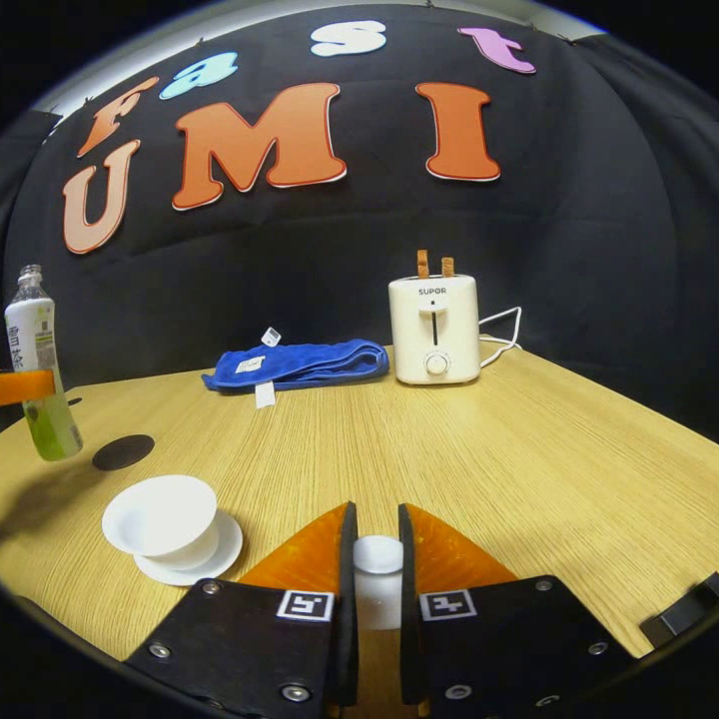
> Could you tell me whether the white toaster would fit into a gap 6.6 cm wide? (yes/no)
no
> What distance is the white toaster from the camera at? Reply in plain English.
41.9 cm, roughly.
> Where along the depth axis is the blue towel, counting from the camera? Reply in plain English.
53.9 cm from the camera.
